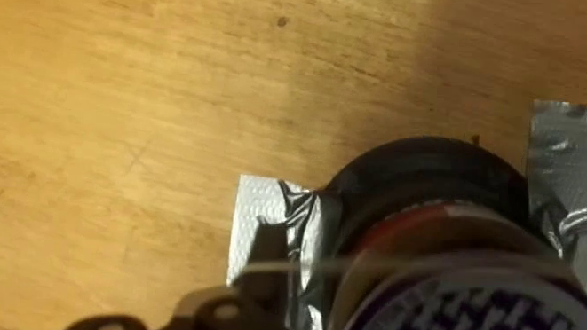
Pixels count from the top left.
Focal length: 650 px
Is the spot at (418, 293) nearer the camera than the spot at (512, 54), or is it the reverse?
the spot at (418, 293)
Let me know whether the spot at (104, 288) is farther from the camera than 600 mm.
no
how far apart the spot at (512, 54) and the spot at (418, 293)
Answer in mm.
157 mm
